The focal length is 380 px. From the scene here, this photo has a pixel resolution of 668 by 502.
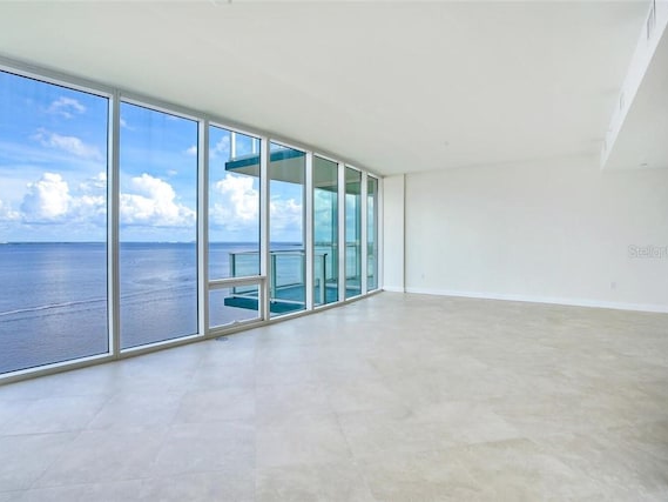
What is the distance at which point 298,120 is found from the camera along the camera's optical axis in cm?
509

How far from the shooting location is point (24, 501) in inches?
71.4

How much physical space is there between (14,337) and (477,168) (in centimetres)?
845

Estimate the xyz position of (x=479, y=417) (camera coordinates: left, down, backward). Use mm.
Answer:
(-1062, 1221, -2813)

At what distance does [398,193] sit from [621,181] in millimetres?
4261

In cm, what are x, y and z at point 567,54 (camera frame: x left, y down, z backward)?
(-202, -170, -336)

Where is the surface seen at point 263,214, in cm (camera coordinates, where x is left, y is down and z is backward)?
(108, -55, -568)

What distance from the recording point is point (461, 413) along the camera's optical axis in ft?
9.46

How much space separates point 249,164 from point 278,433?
13.3 feet

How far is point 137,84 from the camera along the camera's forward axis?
12.5 ft

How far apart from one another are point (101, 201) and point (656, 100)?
18.1 feet

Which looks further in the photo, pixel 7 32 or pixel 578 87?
pixel 578 87

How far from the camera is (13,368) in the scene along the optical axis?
11.2 feet

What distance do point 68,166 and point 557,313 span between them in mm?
7513

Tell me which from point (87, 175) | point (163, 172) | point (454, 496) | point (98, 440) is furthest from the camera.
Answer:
point (163, 172)

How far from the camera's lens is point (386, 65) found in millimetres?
3461

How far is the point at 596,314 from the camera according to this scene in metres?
6.63

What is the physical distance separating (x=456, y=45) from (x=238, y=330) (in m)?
4.26

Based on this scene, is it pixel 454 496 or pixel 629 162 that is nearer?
pixel 454 496

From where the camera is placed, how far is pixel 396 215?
930 centimetres

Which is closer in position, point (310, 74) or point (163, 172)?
point (310, 74)

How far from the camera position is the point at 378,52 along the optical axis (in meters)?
3.21

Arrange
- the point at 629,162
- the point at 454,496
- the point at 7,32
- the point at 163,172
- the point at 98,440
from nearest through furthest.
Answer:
1. the point at 454,496
2. the point at 98,440
3. the point at 7,32
4. the point at 163,172
5. the point at 629,162
